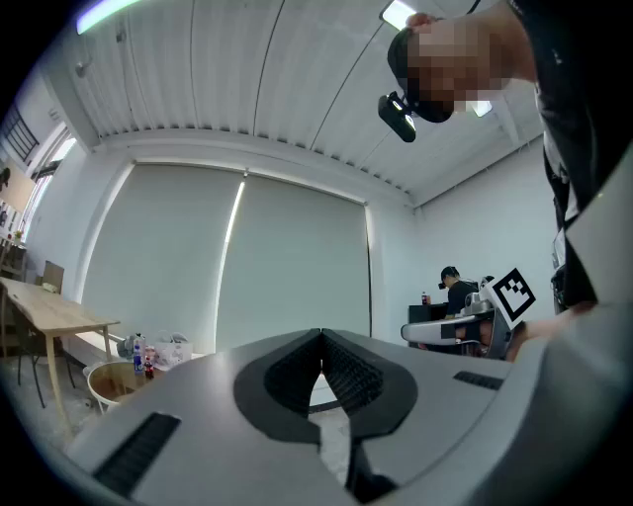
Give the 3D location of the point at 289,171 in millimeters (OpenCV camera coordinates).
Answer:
(-369, -1015, 1680)

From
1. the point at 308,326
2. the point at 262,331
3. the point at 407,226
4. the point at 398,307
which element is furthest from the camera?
the point at 407,226

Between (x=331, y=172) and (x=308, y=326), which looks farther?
(x=331, y=172)

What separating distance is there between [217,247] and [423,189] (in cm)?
312.1

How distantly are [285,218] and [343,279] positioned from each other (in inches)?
38.62

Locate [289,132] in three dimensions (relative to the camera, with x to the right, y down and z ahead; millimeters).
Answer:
(-353, -1424, 1457)

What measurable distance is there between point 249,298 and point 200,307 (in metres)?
0.496

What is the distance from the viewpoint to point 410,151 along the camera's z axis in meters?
1.543

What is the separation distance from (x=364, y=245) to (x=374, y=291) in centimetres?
62.8

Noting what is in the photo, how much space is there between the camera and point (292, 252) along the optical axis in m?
1.594

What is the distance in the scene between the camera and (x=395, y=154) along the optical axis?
1.640 m

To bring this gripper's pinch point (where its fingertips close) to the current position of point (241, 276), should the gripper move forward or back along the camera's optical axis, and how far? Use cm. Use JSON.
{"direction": "forward", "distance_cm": 122.8}

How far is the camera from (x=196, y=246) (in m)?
1.250

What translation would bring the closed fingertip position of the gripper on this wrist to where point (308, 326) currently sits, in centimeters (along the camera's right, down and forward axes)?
(-12.5, 69.6, 134.3)

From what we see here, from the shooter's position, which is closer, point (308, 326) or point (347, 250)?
point (308, 326)

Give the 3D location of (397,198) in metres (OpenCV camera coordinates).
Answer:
(1.250, -0.904, 2.177)

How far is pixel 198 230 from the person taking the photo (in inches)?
50.56

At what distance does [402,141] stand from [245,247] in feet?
7.161

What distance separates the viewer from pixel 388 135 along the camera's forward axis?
1.401m

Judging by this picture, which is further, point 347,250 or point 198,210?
point 347,250

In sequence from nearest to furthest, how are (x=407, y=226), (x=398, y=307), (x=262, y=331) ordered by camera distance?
1. (x=262, y=331)
2. (x=398, y=307)
3. (x=407, y=226)

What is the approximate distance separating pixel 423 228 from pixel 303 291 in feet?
7.340

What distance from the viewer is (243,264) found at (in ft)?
4.500

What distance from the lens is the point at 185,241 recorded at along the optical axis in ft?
3.971

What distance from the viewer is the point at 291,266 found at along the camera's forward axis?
1.553m

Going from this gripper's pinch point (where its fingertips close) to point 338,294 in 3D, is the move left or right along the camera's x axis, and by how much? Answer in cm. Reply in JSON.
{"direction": "right", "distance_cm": 21.4}

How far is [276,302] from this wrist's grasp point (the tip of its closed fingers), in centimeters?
142.4
